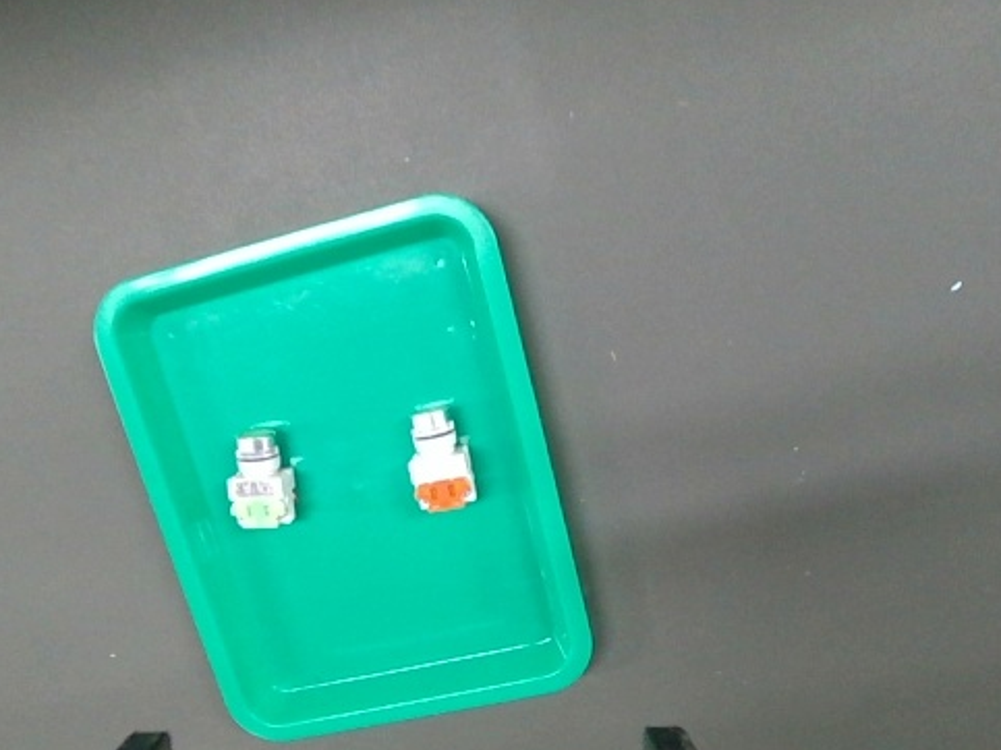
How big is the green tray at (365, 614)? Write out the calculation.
Physical size ≈ 33.1 cm
Opposite edges: (281, 238), (414, 715)
Apparent size = √((414 - 281)² + (715 - 238)²) = 495 px
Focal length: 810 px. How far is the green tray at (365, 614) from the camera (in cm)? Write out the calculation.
Depth = focal length · physical size / apparent size = 810 · 33.1 / 495 = 54.2 cm
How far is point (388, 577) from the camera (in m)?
0.567
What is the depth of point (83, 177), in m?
0.514
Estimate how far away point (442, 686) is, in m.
0.567
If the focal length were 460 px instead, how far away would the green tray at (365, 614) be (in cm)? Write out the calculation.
Depth = focal length · physical size / apparent size = 460 · 33.1 / 495 = 30.8 cm
